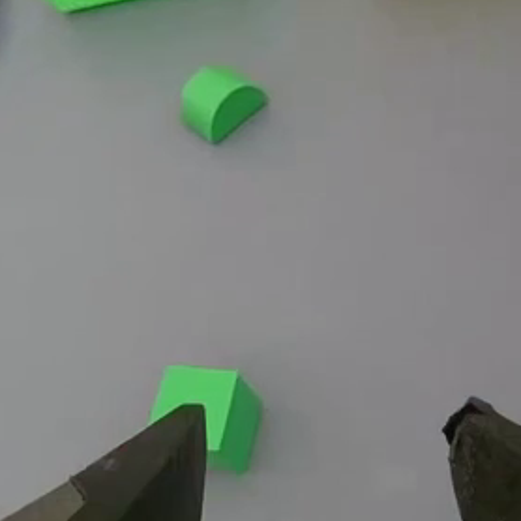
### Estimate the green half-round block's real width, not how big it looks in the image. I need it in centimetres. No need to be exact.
4 cm

